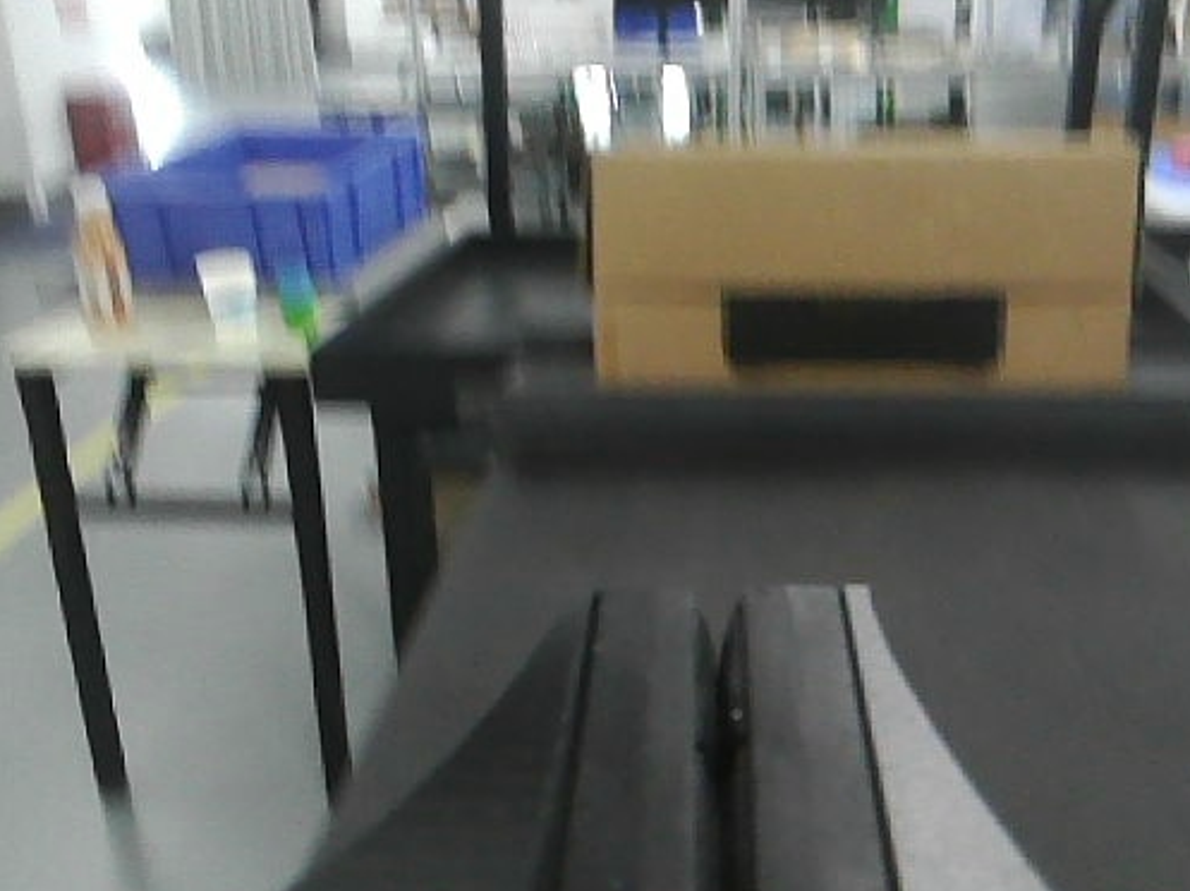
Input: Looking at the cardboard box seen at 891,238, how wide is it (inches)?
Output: about 8.2 in
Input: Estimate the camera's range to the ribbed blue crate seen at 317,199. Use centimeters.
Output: about 153.1 cm
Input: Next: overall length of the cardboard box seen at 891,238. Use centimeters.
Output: about 44.7 cm
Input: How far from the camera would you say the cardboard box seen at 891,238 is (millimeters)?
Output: about 991 mm
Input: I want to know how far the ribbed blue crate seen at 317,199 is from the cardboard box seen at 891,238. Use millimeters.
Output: about 853 mm
